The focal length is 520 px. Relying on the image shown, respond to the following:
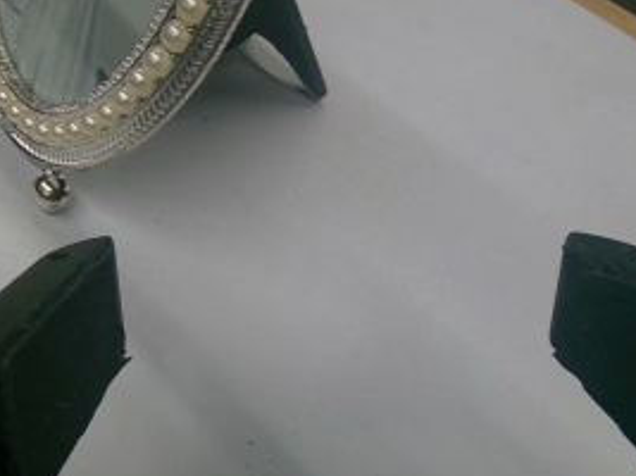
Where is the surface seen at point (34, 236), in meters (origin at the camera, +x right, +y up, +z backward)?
(-0.084, 0.000, -0.150)

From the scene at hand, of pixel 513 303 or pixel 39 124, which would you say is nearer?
pixel 39 124

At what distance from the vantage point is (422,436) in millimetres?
152

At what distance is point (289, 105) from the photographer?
8.49 inches

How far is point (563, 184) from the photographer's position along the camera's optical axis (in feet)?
0.795

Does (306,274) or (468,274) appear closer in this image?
(306,274)

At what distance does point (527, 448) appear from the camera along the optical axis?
16.0cm

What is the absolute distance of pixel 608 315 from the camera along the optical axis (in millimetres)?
81

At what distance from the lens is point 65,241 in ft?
0.499

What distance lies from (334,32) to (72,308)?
218 millimetres

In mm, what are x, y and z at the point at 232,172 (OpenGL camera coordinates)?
(-31, 24, -187)

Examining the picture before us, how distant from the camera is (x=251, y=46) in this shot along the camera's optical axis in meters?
0.231

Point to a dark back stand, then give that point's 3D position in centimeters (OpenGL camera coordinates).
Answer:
(284, 32), at (-1.2, 7.5, -18.6)

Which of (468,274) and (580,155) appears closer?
(468,274)

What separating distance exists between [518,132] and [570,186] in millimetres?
36

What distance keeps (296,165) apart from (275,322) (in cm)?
6.7

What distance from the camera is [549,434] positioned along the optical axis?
0.166 m

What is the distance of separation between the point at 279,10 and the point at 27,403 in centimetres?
15.4
